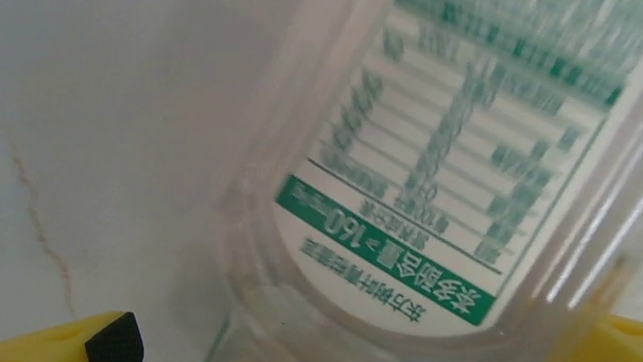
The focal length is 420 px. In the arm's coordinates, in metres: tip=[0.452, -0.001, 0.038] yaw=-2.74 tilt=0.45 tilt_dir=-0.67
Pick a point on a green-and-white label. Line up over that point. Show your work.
Green-and-white label: at (501, 71)
Spot straight below the gripper: (362, 303)
Error right in the image ≈ 0.027 m
Error up in the image ≈ 0.049 m
Image right, in the arm's axes = (cos(yaw), sin(yaw)) = (cos(-2.74), sin(-2.74)) = (-0.920, -0.391)
Image up, in the arm's axes = (-sin(yaw), cos(yaw)) = (0.391, -0.920)
Move = error right · image right + error up · image up = 0.027 · (-0.920, -0.391) + 0.049 · (0.391, -0.920) = (-0.006, -0.056) m
Goal = tip + move = (0.452, -0.001) + (-0.006, -0.056) = (0.446, -0.057) m
Length of the move = √((-0.006)² + (-0.056)²) = 0.056 m
Lined up before moving (within 0.02 m)? 0.056 ≥ 0.02, so no
